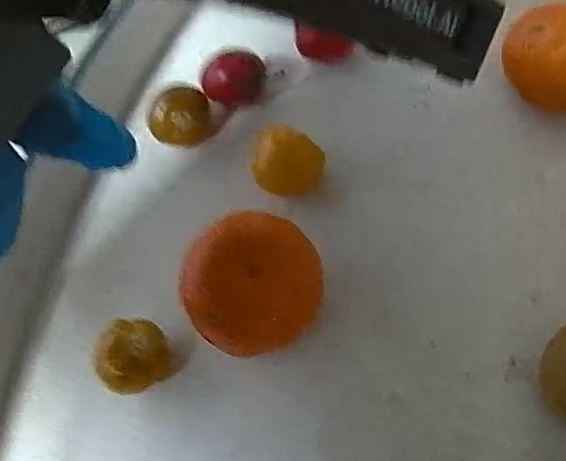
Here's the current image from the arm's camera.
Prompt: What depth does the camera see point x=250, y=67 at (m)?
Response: 0.183

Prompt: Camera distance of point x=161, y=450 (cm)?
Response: 15.5

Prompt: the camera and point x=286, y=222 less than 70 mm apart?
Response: No.

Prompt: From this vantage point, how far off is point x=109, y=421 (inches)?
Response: 6.5

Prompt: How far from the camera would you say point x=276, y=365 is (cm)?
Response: 15.3

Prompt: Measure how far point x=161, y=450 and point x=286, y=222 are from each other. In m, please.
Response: 0.080

